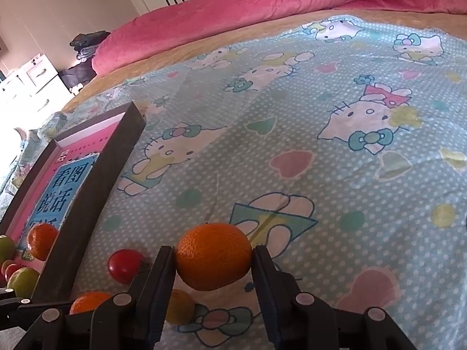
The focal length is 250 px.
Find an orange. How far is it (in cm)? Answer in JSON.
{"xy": [213, 255], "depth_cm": 10.4}
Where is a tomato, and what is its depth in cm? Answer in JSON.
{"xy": [125, 263], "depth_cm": 16.7}
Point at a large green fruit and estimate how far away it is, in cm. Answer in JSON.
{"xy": [22, 282], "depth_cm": 16.2}
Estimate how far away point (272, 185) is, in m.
0.185
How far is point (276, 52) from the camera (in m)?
0.346
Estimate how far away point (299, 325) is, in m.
0.069
